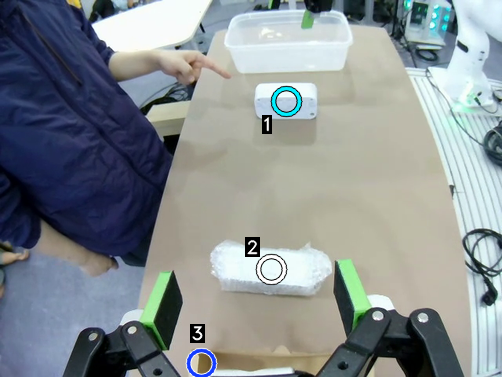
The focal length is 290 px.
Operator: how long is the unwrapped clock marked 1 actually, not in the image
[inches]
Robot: 5.3 in.
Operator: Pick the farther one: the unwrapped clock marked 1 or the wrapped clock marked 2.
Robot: The unwrapped clock.
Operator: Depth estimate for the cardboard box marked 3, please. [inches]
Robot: 13.6 in.
